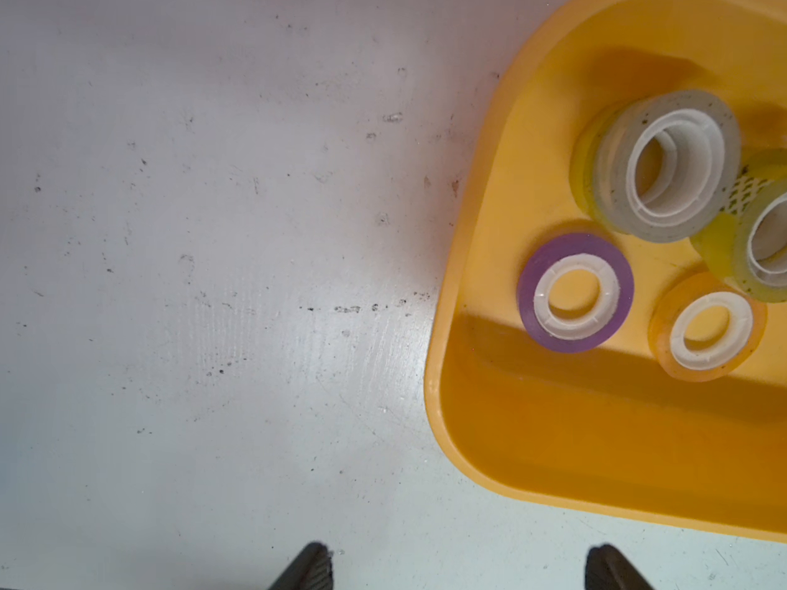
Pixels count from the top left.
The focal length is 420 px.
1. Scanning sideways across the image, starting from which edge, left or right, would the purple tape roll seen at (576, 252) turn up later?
left
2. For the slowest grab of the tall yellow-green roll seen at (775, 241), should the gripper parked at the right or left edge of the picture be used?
left
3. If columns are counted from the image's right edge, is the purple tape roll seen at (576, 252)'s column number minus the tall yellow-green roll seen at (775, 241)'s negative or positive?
positive
